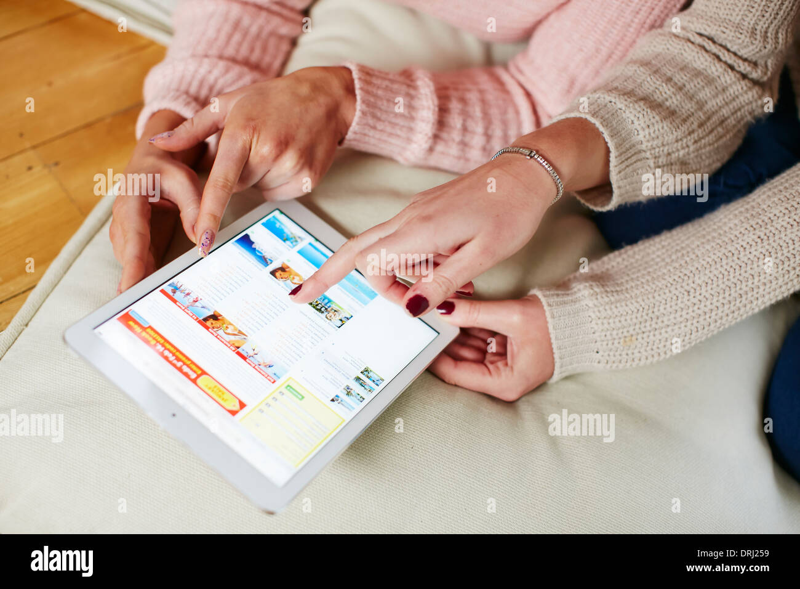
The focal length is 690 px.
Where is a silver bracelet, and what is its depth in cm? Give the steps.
Position in the image: (540, 160)
Endpoints: (503, 147), (563, 186)
Size in the image = sqrt((563 - 503)^2 + (186 - 147)^2) = 72 px
Real size: about 5.4 cm
Depth = focal length * real size / size in the image = 690 * 5.4 / 72 = 51.8 cm
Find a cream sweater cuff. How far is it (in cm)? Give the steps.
Position in the image: (570, 330)
Endpoints: (560, 288), (580, 372)
Size in the image = sqrt((580 - 560)^2 + (372 - 288)^2) = 86 px
Real size: about 6.9 cm
Depth = focal length * real size / size in the image = 690 * 6.9 / 86 = 55.4 cm
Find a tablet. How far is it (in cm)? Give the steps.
Position in the image: (259, 352)
Endpoints: (64, 336), (426, 365)
Size in the image = sqrt((426 - 64)^2 + (365 - 336)^2) = 363 px
Real size: about 26.1 cm
Depth = focal length * real size / size in the image = 690 * 26.1 / 363 = 49.6 cm
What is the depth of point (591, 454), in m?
0.534
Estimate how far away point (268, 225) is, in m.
0.563
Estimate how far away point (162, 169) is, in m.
0.553
